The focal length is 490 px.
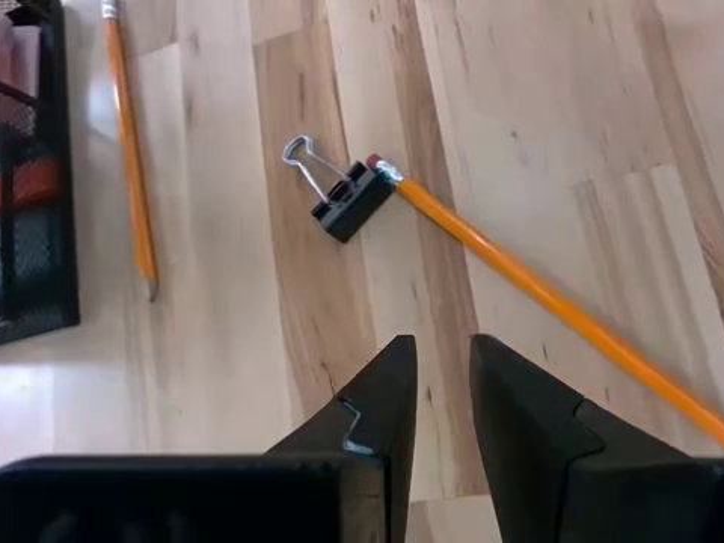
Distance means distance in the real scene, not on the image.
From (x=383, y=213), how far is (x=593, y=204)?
0.09m

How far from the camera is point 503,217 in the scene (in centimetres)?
20.1

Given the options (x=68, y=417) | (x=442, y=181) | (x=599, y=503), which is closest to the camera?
(x=599, y=503)

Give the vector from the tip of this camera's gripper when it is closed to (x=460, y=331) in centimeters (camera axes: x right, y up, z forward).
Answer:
(2.1, -0.5, 9.1)

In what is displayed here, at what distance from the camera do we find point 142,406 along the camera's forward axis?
9.70 inches

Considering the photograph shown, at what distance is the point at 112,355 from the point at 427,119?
195mm

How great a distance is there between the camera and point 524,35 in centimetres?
21.2

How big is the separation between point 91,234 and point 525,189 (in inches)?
8.98

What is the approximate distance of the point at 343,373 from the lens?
214 millimetres

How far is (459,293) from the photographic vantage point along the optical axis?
0.664 feet

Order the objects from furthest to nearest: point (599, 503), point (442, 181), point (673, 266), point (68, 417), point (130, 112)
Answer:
1. point (130, 112)
2. point (68, 417)
3. point (442, 181)
4. point (673, 266)
5. point (599, 503)

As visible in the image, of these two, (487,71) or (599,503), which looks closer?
(599,503)

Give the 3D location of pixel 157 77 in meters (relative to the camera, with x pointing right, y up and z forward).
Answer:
(-0.112, 0.107, 0.280)

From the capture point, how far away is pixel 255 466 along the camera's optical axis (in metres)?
0.04

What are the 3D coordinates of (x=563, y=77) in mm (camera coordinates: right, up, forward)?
(87, 83, 202)

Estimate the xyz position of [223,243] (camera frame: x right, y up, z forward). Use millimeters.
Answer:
(-67, 14, 247)

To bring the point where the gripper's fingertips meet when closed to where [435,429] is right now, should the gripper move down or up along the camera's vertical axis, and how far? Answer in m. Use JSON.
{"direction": "down", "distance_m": 0.044}

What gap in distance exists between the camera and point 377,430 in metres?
0.06

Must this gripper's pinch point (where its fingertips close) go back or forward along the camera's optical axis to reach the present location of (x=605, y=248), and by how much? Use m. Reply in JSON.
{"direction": "forward", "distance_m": 0.077}

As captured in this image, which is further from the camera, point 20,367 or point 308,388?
point 20,367

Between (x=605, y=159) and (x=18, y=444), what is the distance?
1.043 feet

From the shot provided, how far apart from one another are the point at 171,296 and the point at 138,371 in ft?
0.13

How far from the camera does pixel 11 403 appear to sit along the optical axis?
275mm

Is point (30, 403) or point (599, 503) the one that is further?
point (30, 403)

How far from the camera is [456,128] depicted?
0.21 metres

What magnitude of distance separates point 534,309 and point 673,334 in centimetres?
5.1

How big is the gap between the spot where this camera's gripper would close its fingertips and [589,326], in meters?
0.10
